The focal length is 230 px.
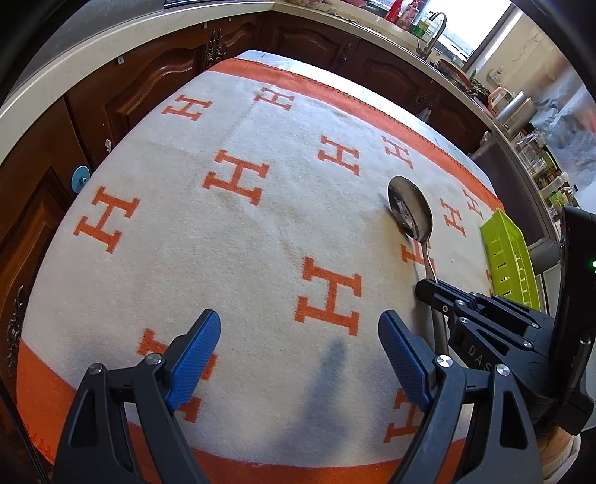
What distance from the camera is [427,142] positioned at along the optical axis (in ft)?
1.080

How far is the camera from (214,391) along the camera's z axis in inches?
4.18

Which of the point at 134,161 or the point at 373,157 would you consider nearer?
the point at 134,161

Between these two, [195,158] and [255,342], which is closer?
[255,342]

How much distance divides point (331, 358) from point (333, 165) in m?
0.170

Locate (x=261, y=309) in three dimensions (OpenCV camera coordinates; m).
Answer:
(-0.021, 0.034, 0.135)

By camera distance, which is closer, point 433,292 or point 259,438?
point 259,438

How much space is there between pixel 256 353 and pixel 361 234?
122 millimetres

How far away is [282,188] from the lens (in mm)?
178

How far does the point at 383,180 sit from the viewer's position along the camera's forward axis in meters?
0.225

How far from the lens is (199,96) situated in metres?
0.202

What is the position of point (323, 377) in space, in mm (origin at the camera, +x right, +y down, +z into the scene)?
(17, 78, 128)

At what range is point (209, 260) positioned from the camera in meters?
0.137

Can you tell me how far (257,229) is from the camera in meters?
0.156

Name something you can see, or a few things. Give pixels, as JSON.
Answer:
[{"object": "green tray", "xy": [507, 261]}]

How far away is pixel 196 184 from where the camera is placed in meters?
0.156

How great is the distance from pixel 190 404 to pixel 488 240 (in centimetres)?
39.7

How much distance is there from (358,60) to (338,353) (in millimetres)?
965
